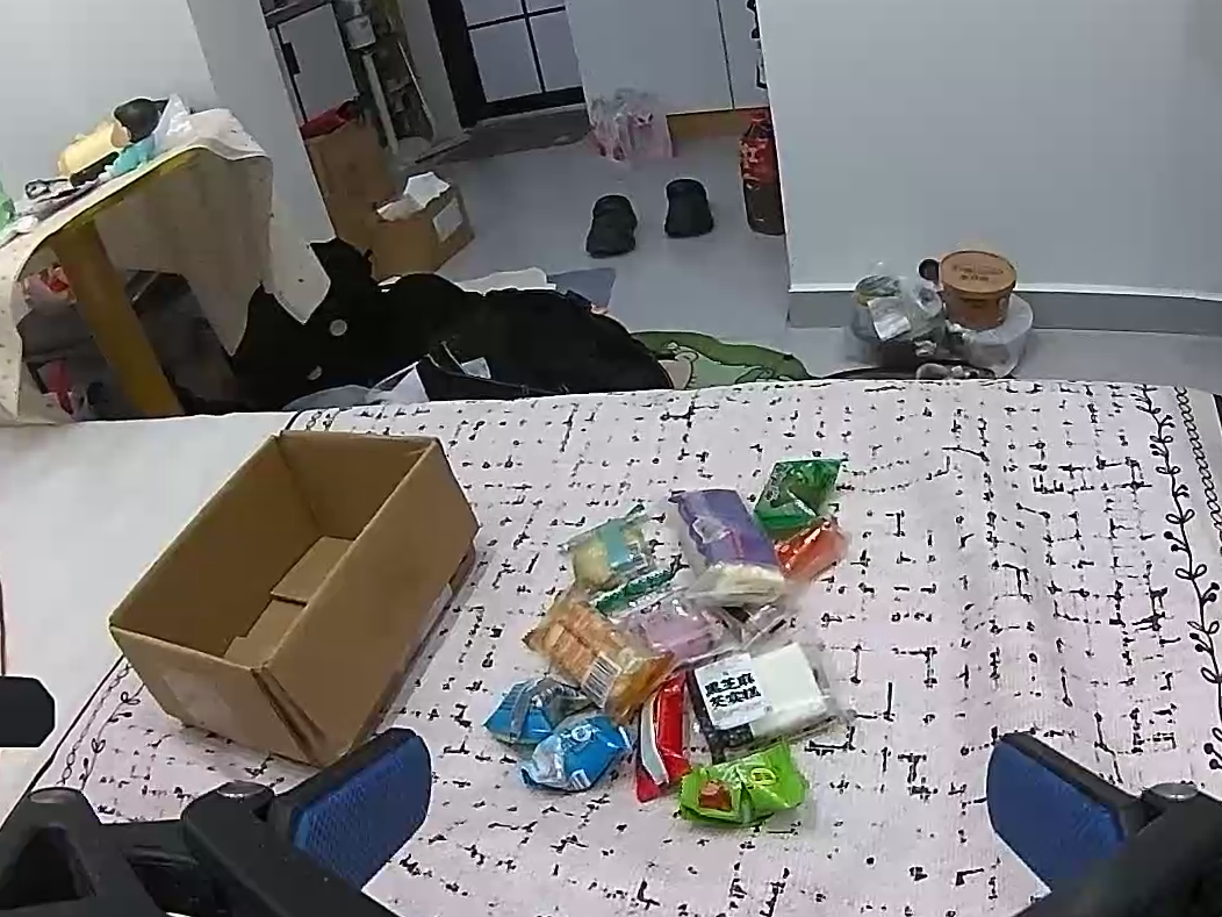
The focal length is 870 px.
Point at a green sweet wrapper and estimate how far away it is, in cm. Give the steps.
Pixel: (737, 792)
Edge pixels: (684, 809), (800, 772)
Size in pixels = √((800 − 684)² + (809 − 772)²) = 122 px
Physical size ≈ 5.8 cm
Distance = focal length × physical size ÷ size in pixels = 870 × 5.8 ÷ 122 = 41.4 cm
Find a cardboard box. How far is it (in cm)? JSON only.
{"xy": [317, 530], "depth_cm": 62.4}
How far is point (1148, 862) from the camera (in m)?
0.073
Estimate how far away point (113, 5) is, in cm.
125.2
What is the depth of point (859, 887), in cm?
36.9
